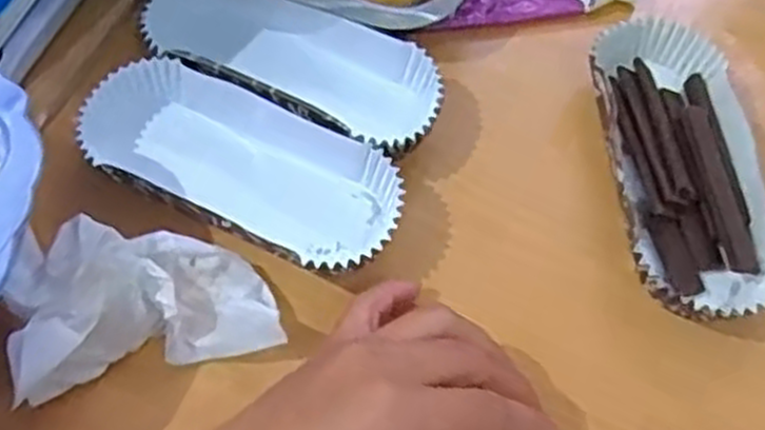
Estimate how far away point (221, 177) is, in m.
0.366
